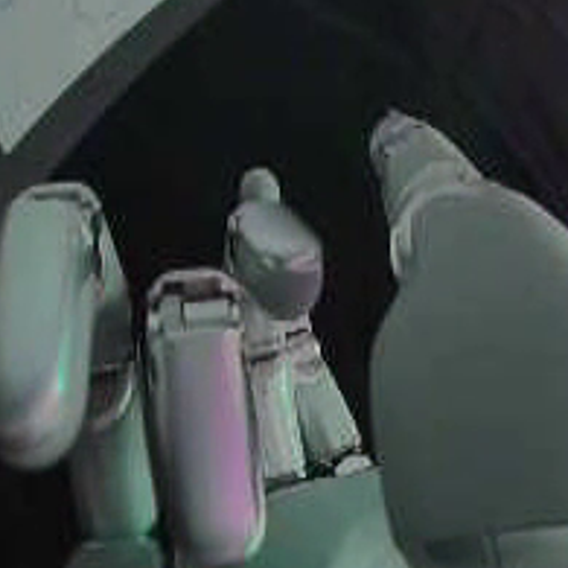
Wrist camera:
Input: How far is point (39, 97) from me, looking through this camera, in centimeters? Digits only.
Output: 19.3
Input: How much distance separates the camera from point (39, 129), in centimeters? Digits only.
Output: 23.8
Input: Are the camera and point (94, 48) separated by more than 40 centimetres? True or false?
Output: False
